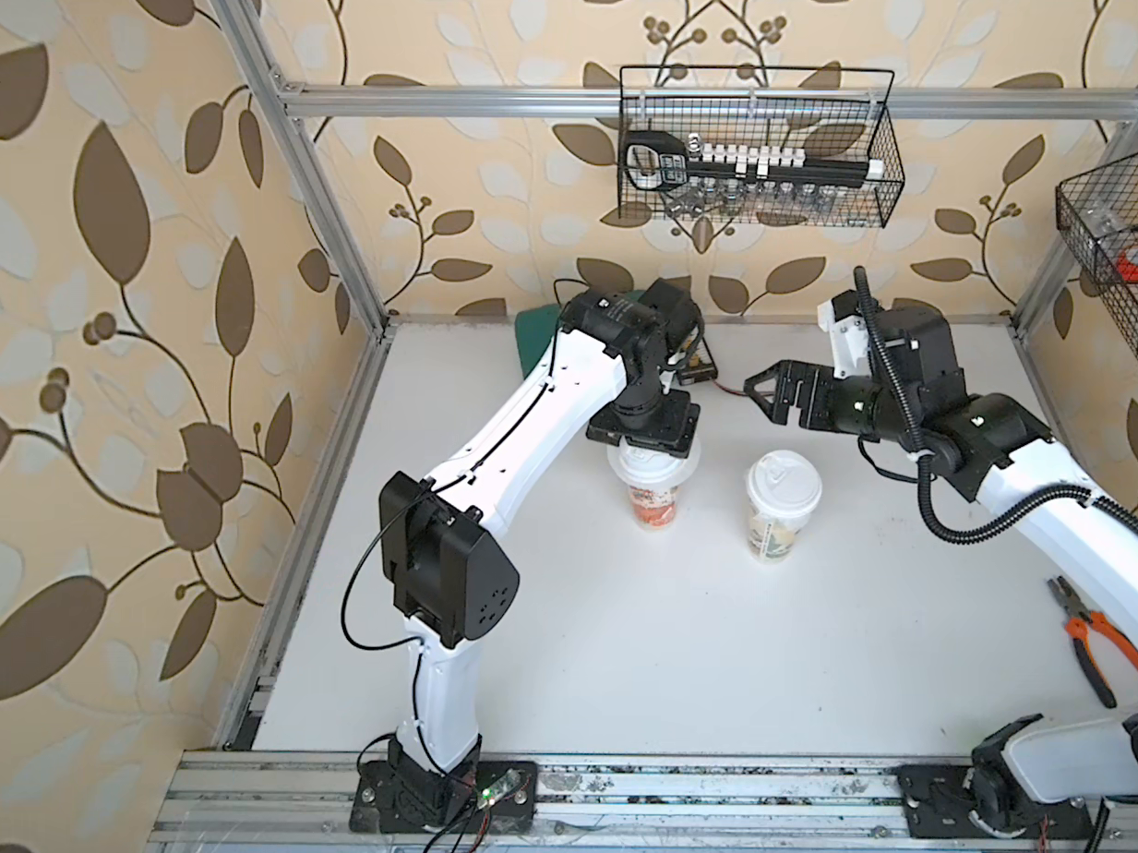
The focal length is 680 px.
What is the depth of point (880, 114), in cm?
92.8
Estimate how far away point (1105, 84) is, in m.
0.936
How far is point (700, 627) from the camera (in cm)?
87.9
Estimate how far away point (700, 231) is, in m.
1.129
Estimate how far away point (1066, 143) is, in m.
1.005
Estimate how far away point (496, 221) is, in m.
1.115
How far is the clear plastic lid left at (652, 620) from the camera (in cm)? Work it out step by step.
Real span ≈ 9.0 cm
Endpoints: (617, 620), (687, 620)
Apparent span = 687 − 617 = 70 px
Distance from the camera = focal length × real span ÷ apparent span = 680 × 9.0 ÷ 70 = 87.4 cm
